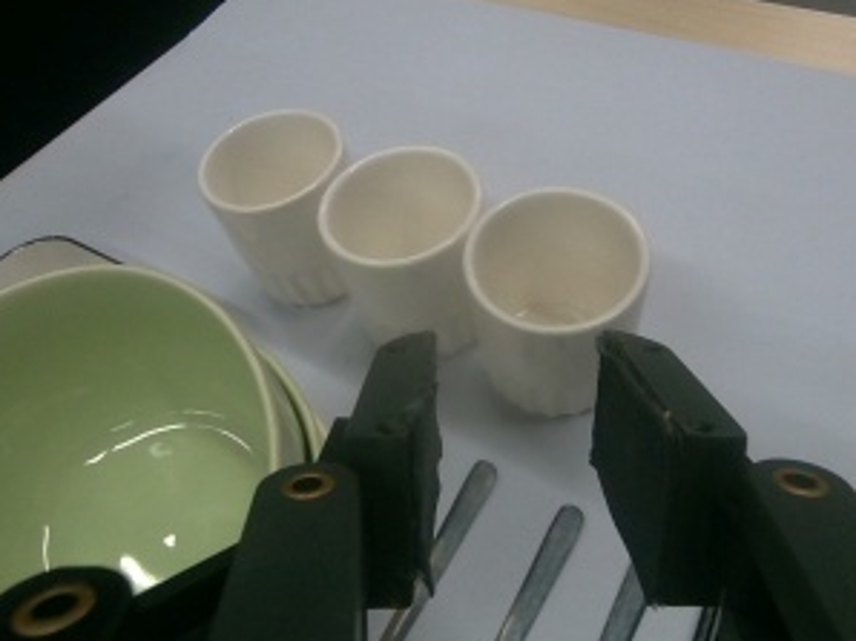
Whats the length of the small white cup at pixel (558, 248)
Use millimeters.
Answer:
close to 84 mm
teleop here, will the small white cup at pixel (558, 248) fit between the pads at 28 mm open? (Y/N)
Answer:
N
What's the depth to the small white cup at pixel (558, 248) in millimeters?
Answer:
It's 239 mm away.
What's the range from the camera to the bowl in millimeters?
Answer:
Around 190 mm.
